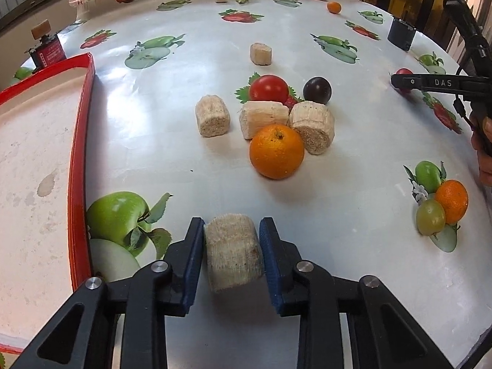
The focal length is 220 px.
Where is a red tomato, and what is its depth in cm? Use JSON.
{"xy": [269, 89], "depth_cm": 16.9}
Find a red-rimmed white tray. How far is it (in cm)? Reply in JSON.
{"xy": [83, 146], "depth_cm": 15.0}
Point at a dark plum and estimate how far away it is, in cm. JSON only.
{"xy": [316, 91], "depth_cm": 18.1}
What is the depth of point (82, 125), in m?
0.15
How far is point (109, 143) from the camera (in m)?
0.17
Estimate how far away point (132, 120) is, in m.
0.18
